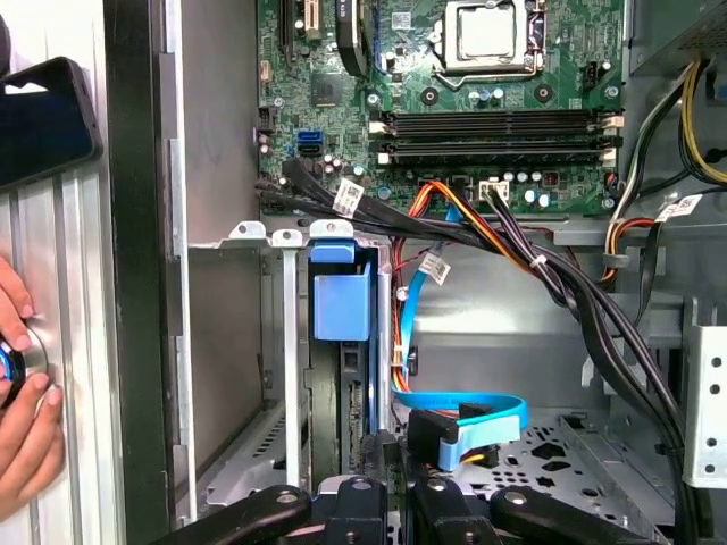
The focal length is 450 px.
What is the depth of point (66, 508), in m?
0.375
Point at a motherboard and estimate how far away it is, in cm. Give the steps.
Pixel: (478, 95)
Edge pixels: (260, 107), (620, 107)
Span in the image = 620 - 260 = 360 px
Physical span ≈ 24.0 cm
Depth = focal length * physical span / span in the image = 450 * 24.0 / 360 = 30.0 cm
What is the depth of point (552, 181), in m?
0.295
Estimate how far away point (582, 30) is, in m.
0.291
